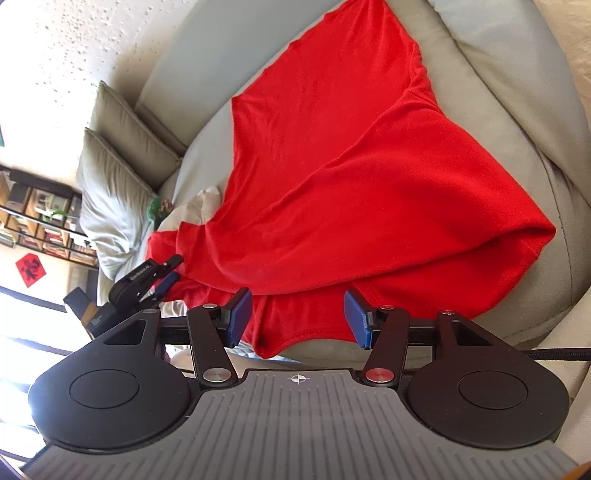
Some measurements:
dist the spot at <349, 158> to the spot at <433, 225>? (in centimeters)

11.0cm

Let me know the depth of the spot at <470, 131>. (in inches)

7.3in

